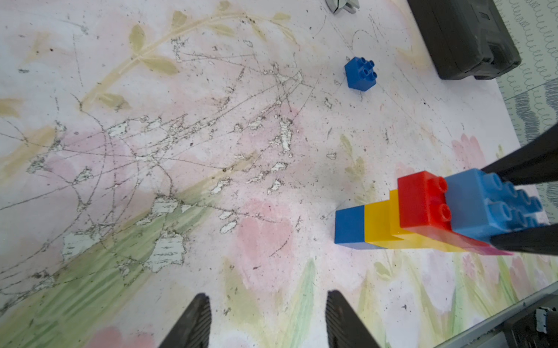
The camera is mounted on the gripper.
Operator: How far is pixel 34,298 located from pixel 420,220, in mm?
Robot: 224 mm.
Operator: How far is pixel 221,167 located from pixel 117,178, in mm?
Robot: 76 mm.
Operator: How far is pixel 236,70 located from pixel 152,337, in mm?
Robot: 216 mm.
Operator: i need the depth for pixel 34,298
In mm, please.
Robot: 136 mm.
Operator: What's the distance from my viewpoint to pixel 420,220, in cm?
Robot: 15.0 cm.
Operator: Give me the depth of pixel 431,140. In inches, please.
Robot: 15.6 in.
